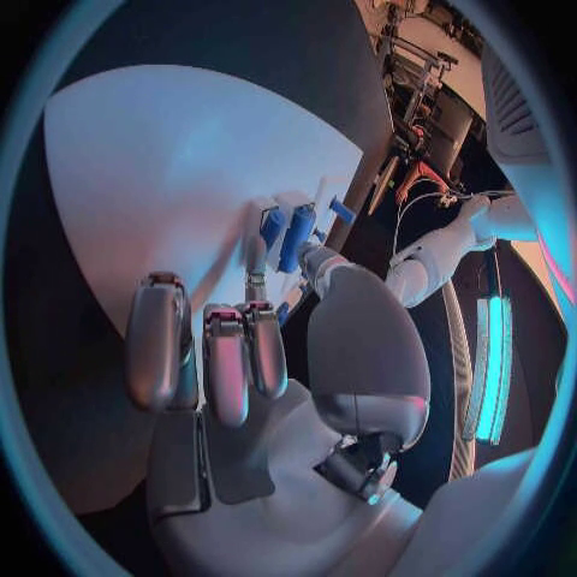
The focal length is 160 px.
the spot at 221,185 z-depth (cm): 8.6
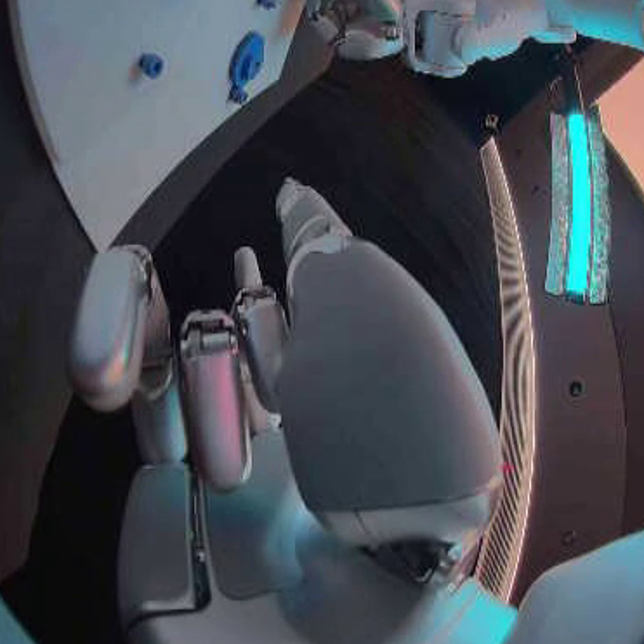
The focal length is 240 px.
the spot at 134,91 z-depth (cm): 10.6
